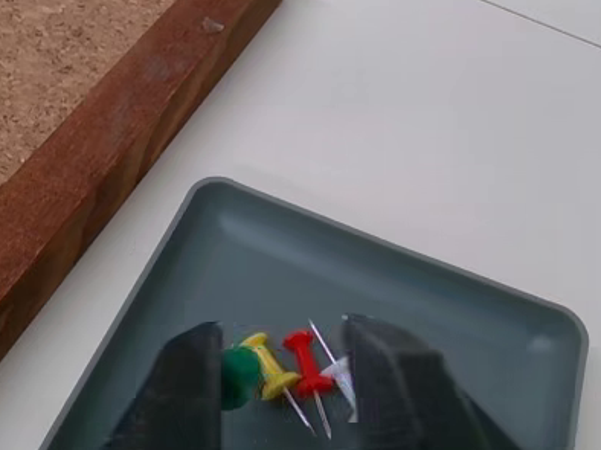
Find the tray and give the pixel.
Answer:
(478, 322)

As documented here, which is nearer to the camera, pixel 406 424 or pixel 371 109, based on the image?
pixel 406 424

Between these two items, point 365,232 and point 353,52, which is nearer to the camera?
point 365,232

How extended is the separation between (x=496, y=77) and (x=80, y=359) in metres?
0.147

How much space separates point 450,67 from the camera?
0.630ft

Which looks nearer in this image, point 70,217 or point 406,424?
point 406,424

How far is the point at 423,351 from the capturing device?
0.270 ft

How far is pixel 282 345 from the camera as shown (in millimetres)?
127

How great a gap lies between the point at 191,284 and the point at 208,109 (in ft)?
0.183

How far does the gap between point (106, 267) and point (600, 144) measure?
143mm

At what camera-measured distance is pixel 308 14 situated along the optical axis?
194mm

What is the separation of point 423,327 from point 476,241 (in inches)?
1.27

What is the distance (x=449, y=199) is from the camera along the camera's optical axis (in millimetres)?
163

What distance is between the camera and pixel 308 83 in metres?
0.177

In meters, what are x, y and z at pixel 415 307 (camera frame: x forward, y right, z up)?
(0.138, 0.026, -0.019)

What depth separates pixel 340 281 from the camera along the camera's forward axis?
138mm

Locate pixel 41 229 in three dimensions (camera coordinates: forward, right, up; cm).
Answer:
(12.0, -5.4, -0.1)

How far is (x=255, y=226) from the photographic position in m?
0.141
